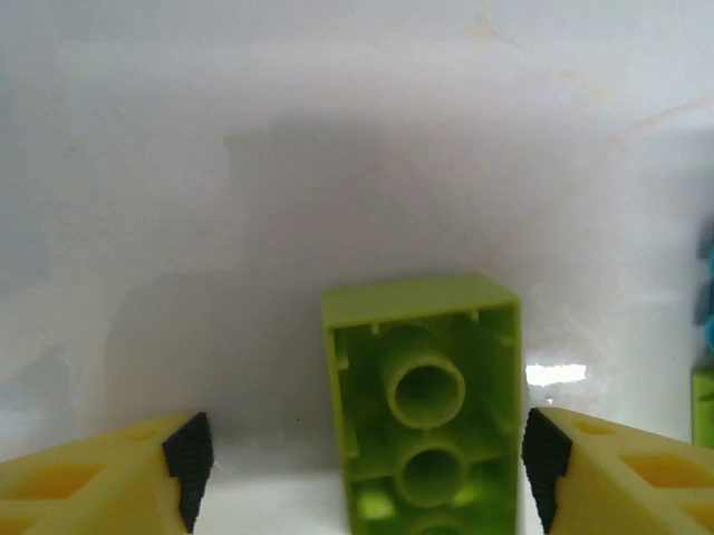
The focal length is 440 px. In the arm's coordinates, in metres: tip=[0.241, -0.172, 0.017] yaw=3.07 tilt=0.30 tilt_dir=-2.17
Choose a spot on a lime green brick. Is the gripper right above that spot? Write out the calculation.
Lime green brick: pixel (424, 401)
Spot straight below the gripper: (364, 430)
Error right in the picture ≈ 0.008 m
Error up in the picture ≈ 0.013 m
Picture right, in the arm's axes = (cos(yaw), sin(yaw)) = (cos(3.07), sin(3.07)) = (-0.997, 0.072)
Picture up, in the arm's axes = (-sin(yaw), cos(yaw)) = (-0.072, -0.997)
Move = error right × picture right + error up × picture up = 0.008 × (-0.997, 0.072) + 0.013 × (-0.072, -0.997) = (-0.009, -0.012) m
Goal = tip + move = (0.241, -0.172) + (-0.009, -0.012) = (0.232, -0.184) m
Distance to move = √((-0.009)² + (-0.012)²) = 0.015 m
Lined up (within 0.02 m)? 0.015 < 0.02, so yes
